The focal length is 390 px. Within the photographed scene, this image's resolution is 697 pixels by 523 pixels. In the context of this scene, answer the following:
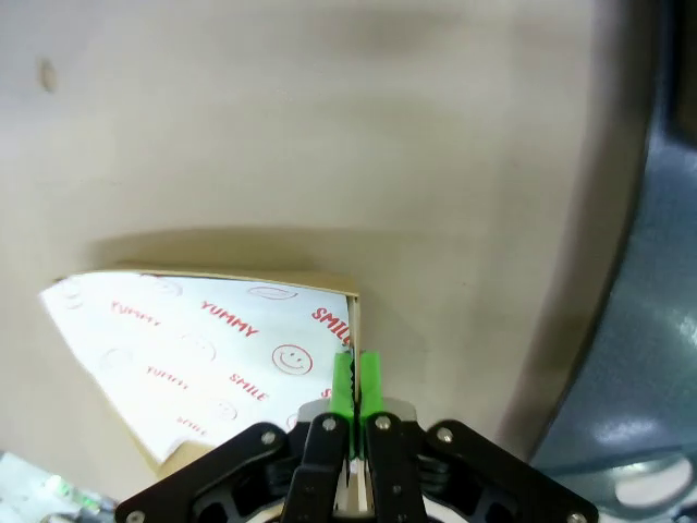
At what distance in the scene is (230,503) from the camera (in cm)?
8.2

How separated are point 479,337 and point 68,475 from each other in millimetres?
400

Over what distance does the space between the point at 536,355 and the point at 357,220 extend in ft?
0.344

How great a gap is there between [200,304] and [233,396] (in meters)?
0.058

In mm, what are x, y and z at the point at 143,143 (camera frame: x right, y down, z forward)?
(-80, -49, 134)

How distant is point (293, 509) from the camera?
69 mm

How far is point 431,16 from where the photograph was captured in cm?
10.7

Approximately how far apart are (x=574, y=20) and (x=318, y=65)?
0.300 ft

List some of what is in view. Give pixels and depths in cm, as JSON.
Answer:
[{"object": "empty paper box", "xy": [207, 337], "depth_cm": 15.8}]

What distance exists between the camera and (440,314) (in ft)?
0.525

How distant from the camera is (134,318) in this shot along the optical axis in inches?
5.92

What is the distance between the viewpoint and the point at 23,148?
135mm

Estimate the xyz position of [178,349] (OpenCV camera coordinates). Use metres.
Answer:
(-0.076, 0.035, 0.162)

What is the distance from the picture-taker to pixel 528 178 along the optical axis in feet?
0.427

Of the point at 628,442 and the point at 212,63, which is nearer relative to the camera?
the point at 212,63

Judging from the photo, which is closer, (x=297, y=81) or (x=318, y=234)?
(x=297, y=81)

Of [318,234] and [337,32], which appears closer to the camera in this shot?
[337,32]

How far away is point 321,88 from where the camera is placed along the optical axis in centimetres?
12.2
